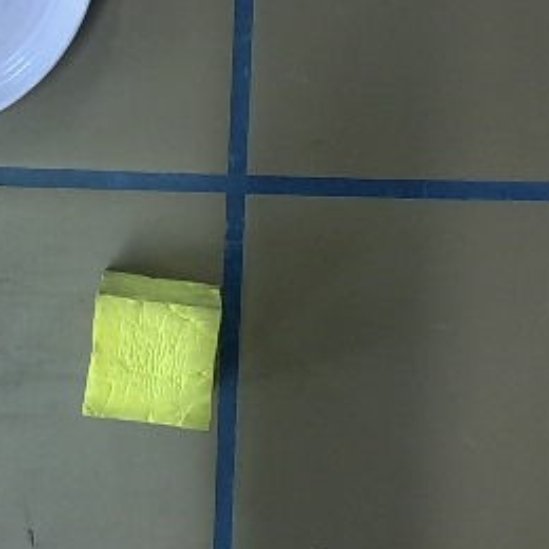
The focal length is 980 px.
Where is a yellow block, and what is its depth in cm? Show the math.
Pixel: (157, 326)
Edge pixels: (145, 421), (163, 280)
Span in pixels = √((163 − 145)² + (421 − 280)²) = 142 px
Actual span ≈ 6.8 cm
Depth = focal length × actual span ÷ span in pixels = 980 × 6.8 ÷ 142 = 46.9 cm
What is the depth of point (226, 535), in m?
0.527
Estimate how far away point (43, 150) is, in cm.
50.6
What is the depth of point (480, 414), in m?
0.522
